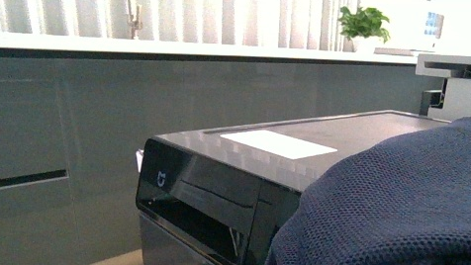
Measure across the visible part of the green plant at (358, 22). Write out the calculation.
Physical size: about 25.1 cm
Edges: (338, 21), (381, 25)
Size in pixels = sqrt((381 - 338)^2 + (25 - 21)^2) = 43 px
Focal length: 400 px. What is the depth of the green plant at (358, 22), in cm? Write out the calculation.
Depth = focal length * physical size / size in pixels = 400 * 25.1 / 43 = 233.5 cm
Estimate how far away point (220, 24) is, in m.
2.04
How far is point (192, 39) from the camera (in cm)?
195.4
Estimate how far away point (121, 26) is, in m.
1.71
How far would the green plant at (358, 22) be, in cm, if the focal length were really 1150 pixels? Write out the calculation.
Depth = focal length * physical size / size in pixels = 1150 * 25.1 / 43 = 671.3 cm
